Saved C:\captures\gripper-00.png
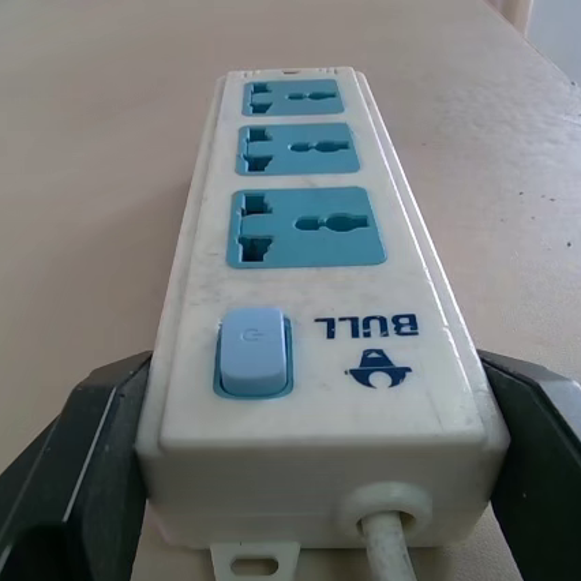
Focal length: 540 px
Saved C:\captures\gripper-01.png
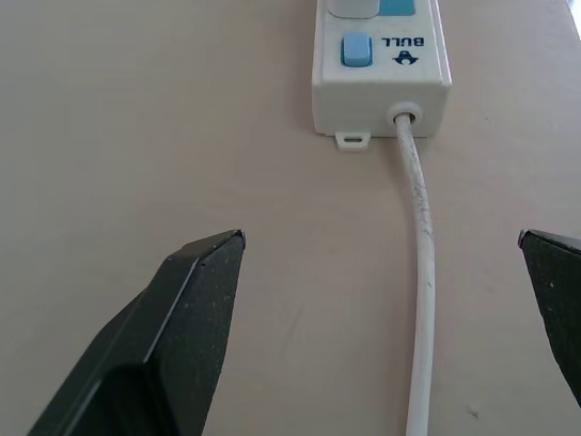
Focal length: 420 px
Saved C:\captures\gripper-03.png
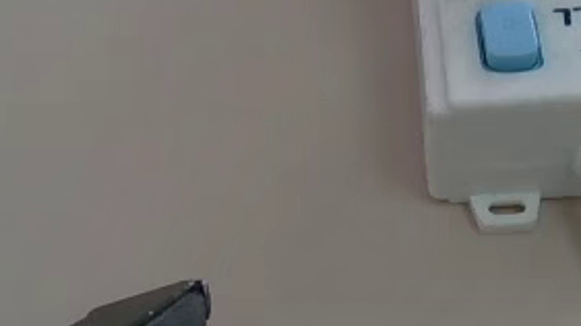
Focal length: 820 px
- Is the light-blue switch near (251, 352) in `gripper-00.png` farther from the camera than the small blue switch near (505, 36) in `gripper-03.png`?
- no
